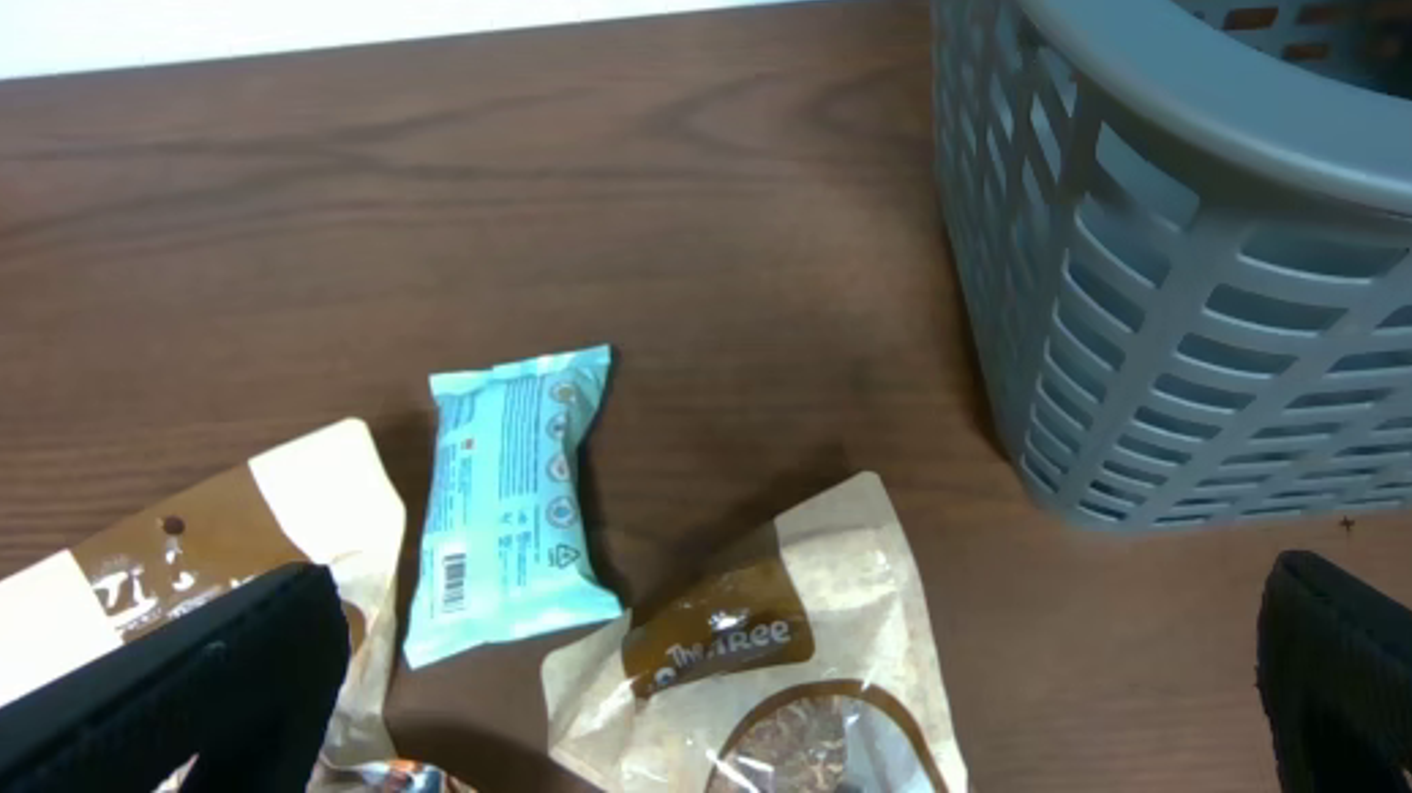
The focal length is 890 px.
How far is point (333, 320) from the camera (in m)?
0.458
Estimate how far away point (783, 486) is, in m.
0.392
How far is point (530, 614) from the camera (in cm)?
34.4
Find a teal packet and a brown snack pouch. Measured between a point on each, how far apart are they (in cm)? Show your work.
Teal packet: at (511, 587), depth: about 34.4 cm
Brown snack pouch: at (759, 685), depth: about 30.5 cm
Offset across the image: about 9.9 cm
Depth offset = 34.4 - 30.5 = 3.9 cm
Total distance = sqrt(offset across the image^2 + depth offset^2) = sqrt(9.9^2 + 3.9^2) = 10.6 cm
